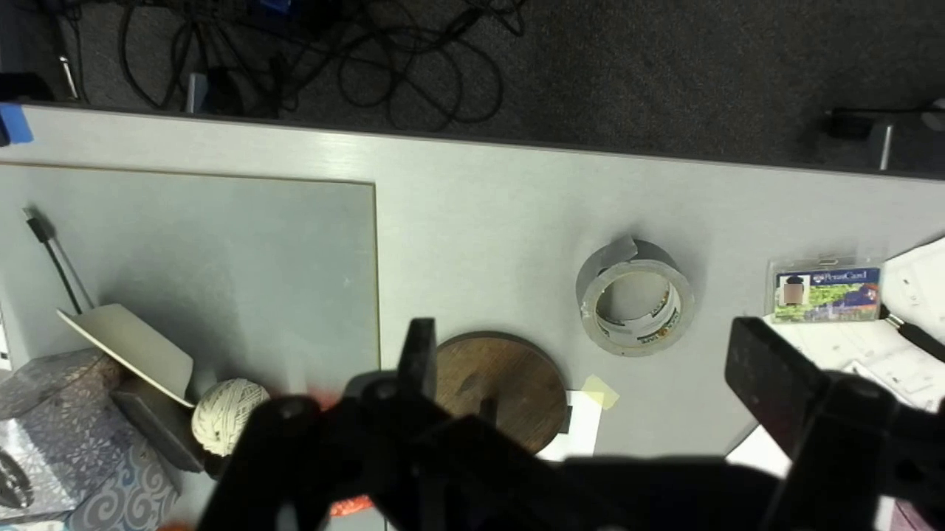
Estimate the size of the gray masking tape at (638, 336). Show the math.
Real size ≈ 10.9 cm
Edge pixels: (612, 243), (654, 352)
Apparent size = √((654 - 612)² + (352 - 243)²) = 117 px
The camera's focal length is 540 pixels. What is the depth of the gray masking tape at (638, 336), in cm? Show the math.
Distance from the camera = focal length × real size / apparent size = 540 × 10.9 / 117 = 50.3 cm
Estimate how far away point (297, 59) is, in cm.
125.0
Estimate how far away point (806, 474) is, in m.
0.08
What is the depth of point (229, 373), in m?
0.62
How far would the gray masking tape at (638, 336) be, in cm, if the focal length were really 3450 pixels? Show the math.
Distance from the camera = focal length × real size / apparent size = 3450 × 10.9 / 117 = 321.4 cm
